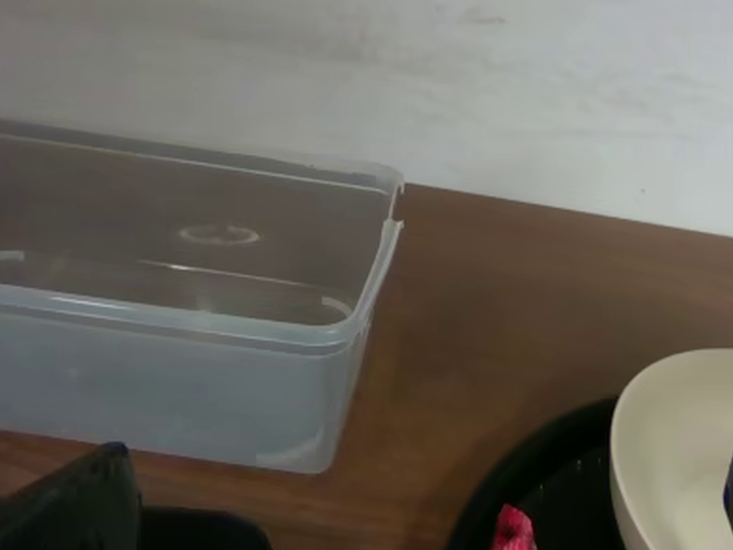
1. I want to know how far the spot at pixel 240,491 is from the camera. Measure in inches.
Looks like 11.8 inches.
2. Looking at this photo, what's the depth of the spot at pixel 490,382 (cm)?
The depth is 37.5 centimeters.
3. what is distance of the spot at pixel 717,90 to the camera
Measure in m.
It's 0.510 meters away.
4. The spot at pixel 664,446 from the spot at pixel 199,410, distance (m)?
Straight line: 0.228 meters.
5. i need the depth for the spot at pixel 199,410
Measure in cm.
28.2 centimeters, roughly.
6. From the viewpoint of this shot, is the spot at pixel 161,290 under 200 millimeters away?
No
